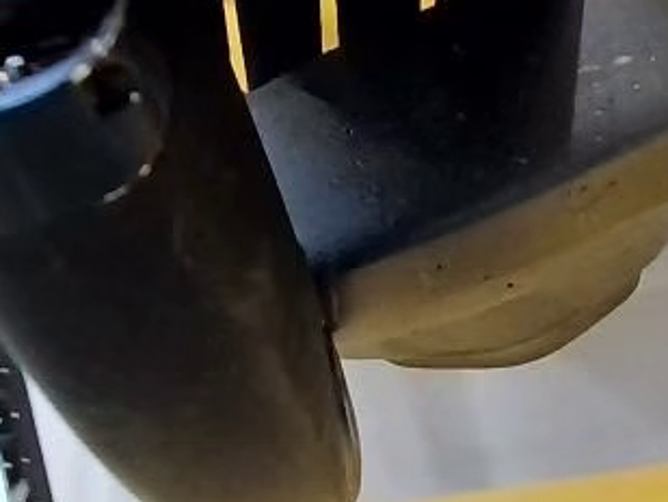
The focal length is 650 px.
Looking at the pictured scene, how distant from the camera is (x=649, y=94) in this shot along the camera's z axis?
0.080 m

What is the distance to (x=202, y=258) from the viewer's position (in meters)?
0.064

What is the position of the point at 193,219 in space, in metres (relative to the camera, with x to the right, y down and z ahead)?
(-0.013, -0.003, 0.061)

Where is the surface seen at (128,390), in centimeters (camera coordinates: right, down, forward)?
(-2.2, 1.5, 7.0)

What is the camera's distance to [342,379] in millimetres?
92

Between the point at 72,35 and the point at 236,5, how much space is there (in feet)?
0.183

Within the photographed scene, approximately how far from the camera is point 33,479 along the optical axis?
0.780 metres

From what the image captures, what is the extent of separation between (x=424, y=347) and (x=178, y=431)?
5.4cm

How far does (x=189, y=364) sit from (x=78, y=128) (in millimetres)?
29

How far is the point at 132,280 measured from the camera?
62mm

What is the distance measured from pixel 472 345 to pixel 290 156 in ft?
0.173

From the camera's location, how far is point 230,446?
0.080m

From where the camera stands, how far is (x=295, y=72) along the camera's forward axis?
0.100 metres

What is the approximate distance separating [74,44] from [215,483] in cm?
5.6

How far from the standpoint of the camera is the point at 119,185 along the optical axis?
0.185 feet

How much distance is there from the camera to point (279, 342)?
0.245 feet

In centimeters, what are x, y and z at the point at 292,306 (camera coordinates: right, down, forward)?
(-0.5, 0.6, 7.5)
